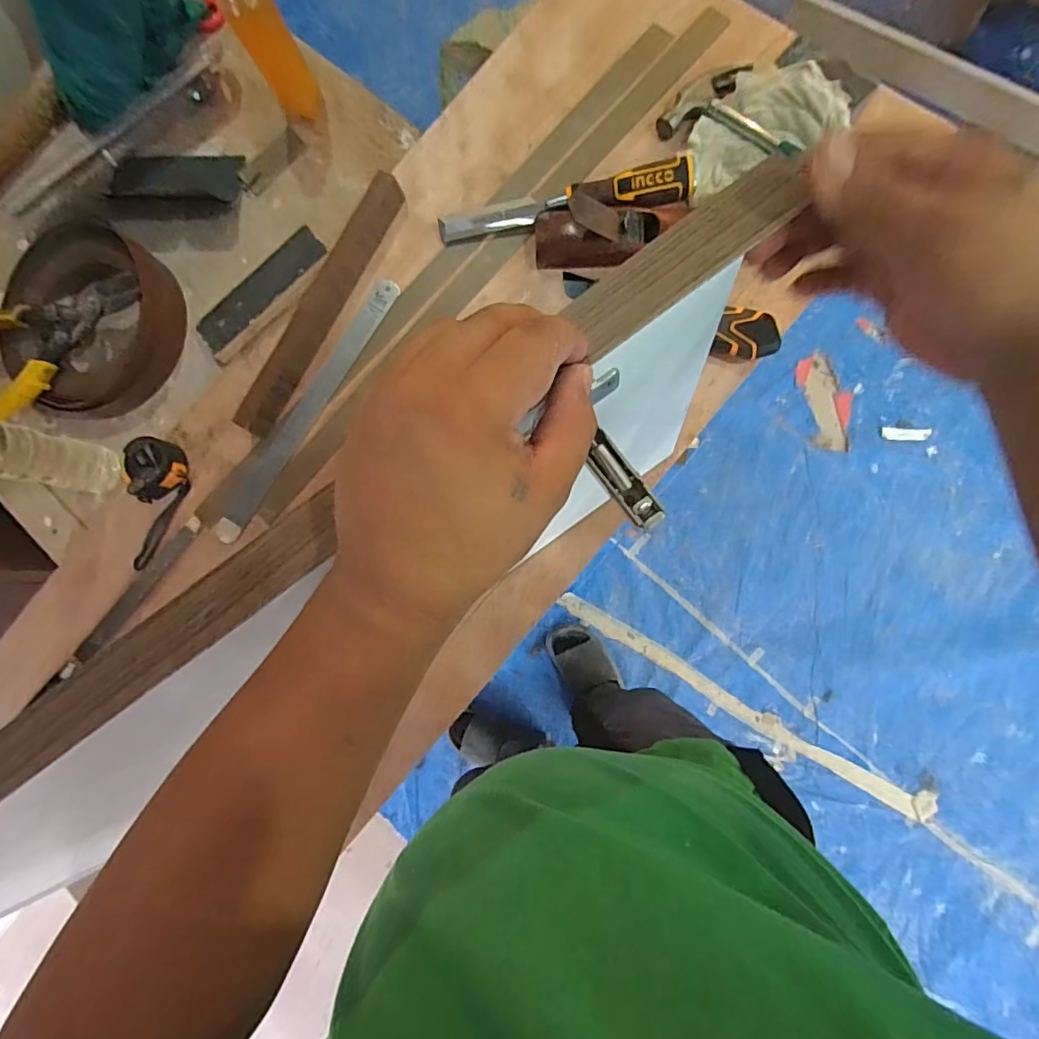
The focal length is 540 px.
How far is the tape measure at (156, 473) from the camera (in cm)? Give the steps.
Edge pixels: (151, 436), (151, 503)
True size ~ 7.4 cm
Size in pixels = 503 - 436 = 67 px
Distance from the camera = focal length * true size / size in pixels = 540 * 7.4 / 67 = 59.6 cm
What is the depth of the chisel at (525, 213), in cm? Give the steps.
Edge pixels: (438, 225), (694, 176)
True size ~ 27.6 cm
Size in pixels = sqrt((694 - 438)**2 + (225 - 176)**2) = 261 px
Distance from the camera = focal length * true size / size in pixels = 540 * 27.6 / 261 = 57.1 cm
